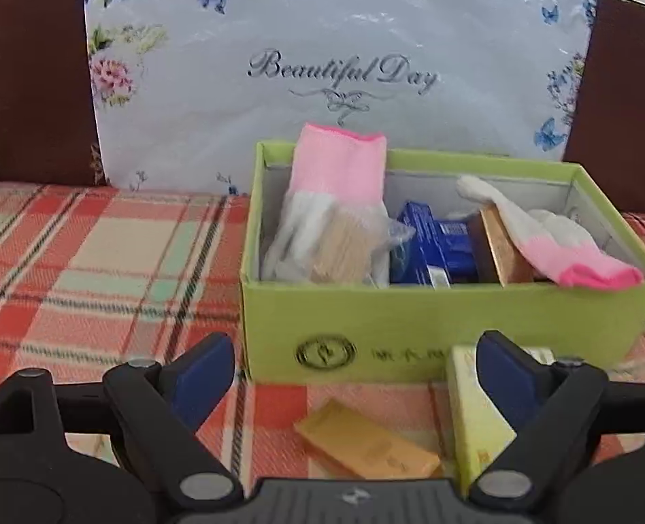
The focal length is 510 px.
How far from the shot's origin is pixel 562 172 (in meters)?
0.410

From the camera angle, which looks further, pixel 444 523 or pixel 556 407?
pixel 556 407

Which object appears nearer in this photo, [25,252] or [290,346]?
[290,346]

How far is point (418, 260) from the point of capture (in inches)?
13.17

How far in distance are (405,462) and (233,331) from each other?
0.165 meters

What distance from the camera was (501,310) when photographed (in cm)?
28.6

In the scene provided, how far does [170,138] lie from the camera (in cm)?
47.8

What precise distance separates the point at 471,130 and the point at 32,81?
0.458 metres

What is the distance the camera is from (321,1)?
1.322ft

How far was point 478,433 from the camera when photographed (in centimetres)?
25.4

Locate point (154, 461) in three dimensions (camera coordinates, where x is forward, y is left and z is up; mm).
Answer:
(69, 25, -30)

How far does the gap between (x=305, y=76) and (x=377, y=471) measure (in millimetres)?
349

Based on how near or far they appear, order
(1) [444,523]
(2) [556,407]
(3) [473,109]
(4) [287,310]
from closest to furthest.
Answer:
(1) [444,523]
(2) [556,407]
(4) [287,310]
(3) [473,109]

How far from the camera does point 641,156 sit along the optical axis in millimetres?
499

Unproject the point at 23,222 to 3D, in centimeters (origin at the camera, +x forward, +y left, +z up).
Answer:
(43.4, 29.5, 3.2)

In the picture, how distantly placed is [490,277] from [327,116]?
0.780ft

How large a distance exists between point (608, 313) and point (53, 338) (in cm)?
38.8

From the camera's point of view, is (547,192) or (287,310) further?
(547,192)

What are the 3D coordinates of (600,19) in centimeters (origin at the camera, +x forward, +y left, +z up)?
(40.8, -27.9, 24.0)

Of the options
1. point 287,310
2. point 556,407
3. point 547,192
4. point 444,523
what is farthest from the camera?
point 547,192

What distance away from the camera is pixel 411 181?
16.07 inches

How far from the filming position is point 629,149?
19.41 inches

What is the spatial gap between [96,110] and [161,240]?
155mm
